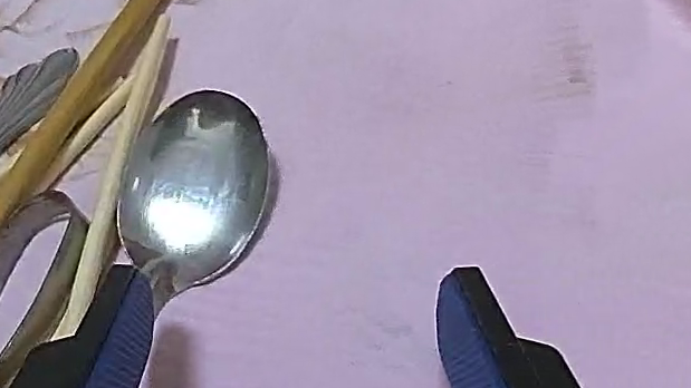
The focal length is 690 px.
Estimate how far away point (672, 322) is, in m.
0.126
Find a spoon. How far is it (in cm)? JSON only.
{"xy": [199, 185], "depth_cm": 15.2}
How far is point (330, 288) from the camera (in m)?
0.144
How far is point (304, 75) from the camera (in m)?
0.189
